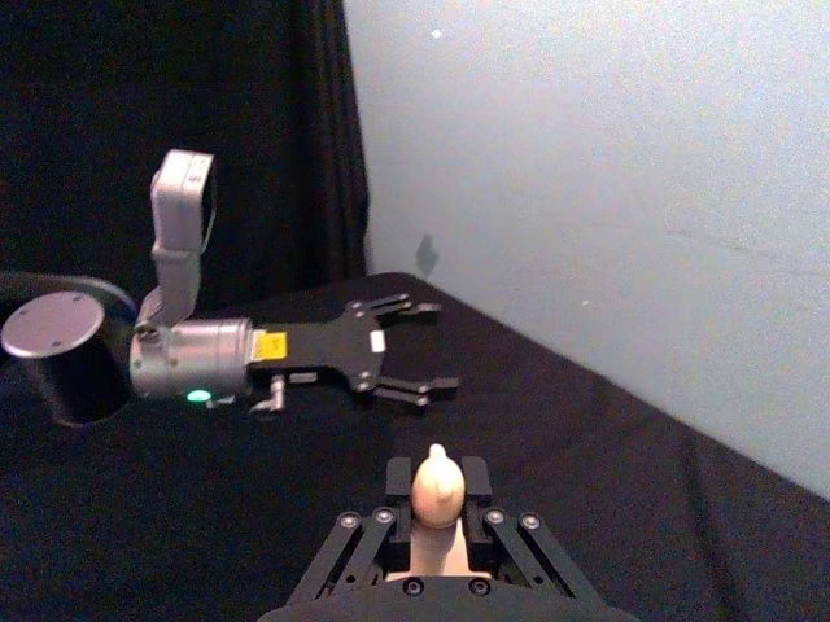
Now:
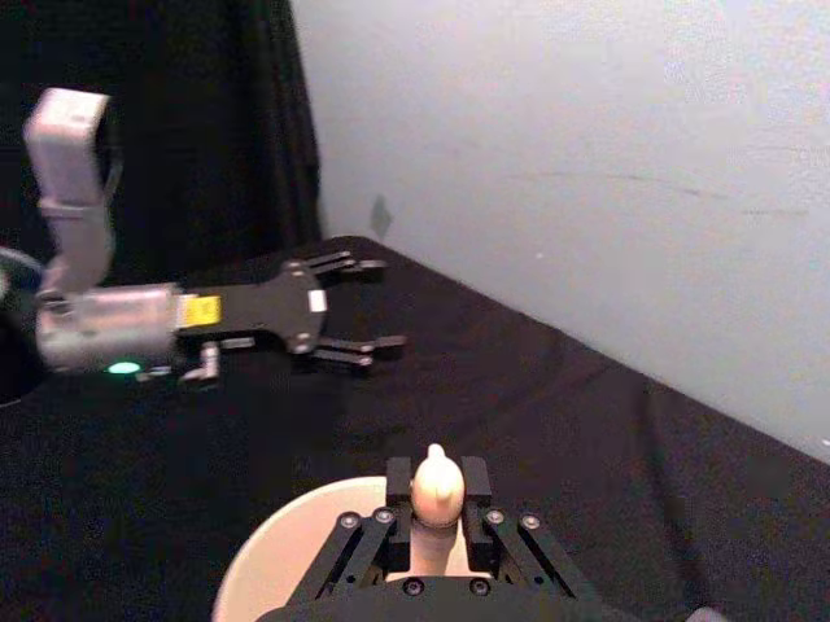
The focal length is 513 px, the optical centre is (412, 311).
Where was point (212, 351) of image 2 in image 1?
[279, 385]
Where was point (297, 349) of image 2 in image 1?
[359, 387]
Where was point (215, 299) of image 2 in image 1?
[284, 336]
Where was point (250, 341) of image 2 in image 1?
[314, 376]
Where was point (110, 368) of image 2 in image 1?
[188, 396]
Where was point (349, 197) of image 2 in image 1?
[395, 235]
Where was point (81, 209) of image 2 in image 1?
[182, 254]
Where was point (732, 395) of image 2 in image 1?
[779, 451]
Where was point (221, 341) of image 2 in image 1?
[287, 375]
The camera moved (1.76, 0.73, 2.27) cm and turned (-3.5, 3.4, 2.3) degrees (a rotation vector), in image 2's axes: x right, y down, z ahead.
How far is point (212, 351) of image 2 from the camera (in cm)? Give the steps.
Match in image 1: (279, 385)
Lens distortion: small
Without the rotation = (279, 385) rotated by (3.5, -3.4, -2.3) degrees = (250, 360)
Shift in x = 250 - 212 = 38 px
Pixels from centre = 250 - 412 = -162 px
Depth = (focal length · move right - pixels from centre · move ahead) / shift = (513 · 1.76 - (-162) · 2.27) / 38 = (902.88 - (-367.74)) / 38 = 1270.62 / 38 = 33.4 cm
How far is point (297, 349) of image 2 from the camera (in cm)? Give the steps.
Match in image 1: (359, 387)
Lens distortion: small
Without the rotation = (359, 387) rotated by (3.5, -3.4, -2.3) degrees = (331, 358)
Shift in x = 331 - 297 = 34 px
Pixels from centre = 331 - 412 = -81 px
Depth = (focal length · move right - pixels from centre · move ahead) / shift = (513 · 1.76 - (-81) · 2.27) / 34 = (902.88 - (-183.87)) / 34 = 1086.75 / 34 = 32.0 cm
